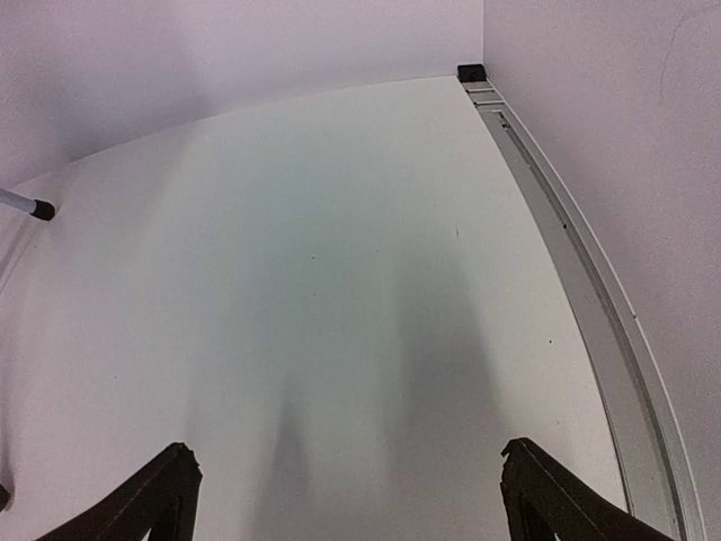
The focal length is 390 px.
1. Measure the spot at (107, 356) to the spot at (77, 272), straight line.
A) 10.6 centimeters
B) 5.8 centimeters
A) 10.6 centimeters
2. The spot at (452, 132) vs the spot at (214, 61): is the first one nearer the camera?
A) Yes
B) No
A) Yes
3. Need depth of the spot at (77, 272) from the camera.
A) 43.1 centimeters
B) 26.2 centimeters
C) 15.9 centimeters
D) 70.8 centimeters
B) 26.2 centimeters
4. Between the spot at (496, 515) and the spot at (107, 356), what's closest to the camera?
A) the spot at (107, 356)
B) the spot at (496, 515)
B) the spot at (496, 515)
5. Please tell me whether the spot at (274, 178) or the spot at (643, 296) is farther from the camera.
A) the spot at (274, 178)
B) the spot at (643, 296)
A) the spot at (274, 178)
6. Compute the norm of the vector from the spot at (452, 132) to the spot at (496, 515).
A) 58.5 centimeters
B) 127.3 centimeters
C) 12.3 centimeters
D) 26.8 centimeters
D) 26.8 centimeters
7. Distance between the spot at (643, 296) and the spot at (274, 178) please
A) 7.6 centimeters
B) 49.0 centimeters
C) 26.3 centimeters
D) 14.2 centimeters
C) 26.3 centimeters
